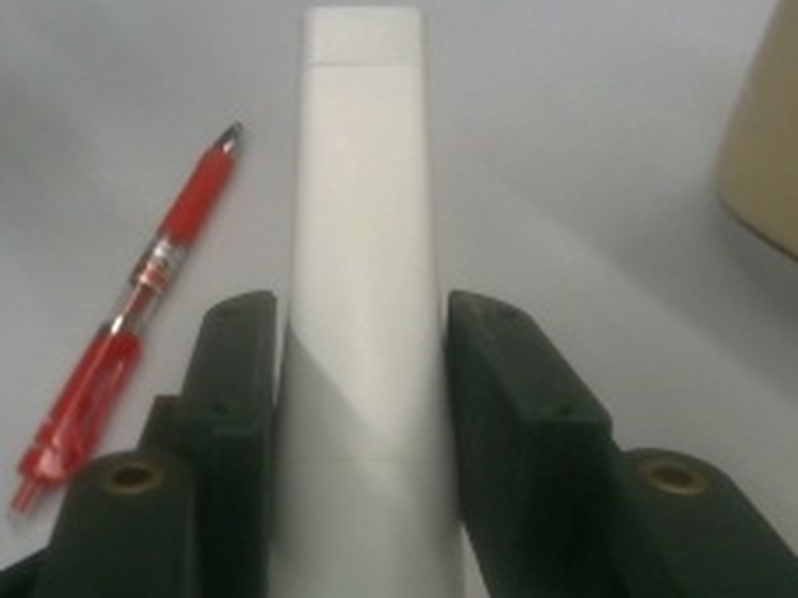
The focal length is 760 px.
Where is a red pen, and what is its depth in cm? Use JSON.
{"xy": [75, 421], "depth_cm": 21.2}
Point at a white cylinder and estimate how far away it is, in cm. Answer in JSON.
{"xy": [369, 571], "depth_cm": 7.4}
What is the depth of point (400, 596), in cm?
7.4
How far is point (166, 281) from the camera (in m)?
0.240
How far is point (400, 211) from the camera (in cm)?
8.8
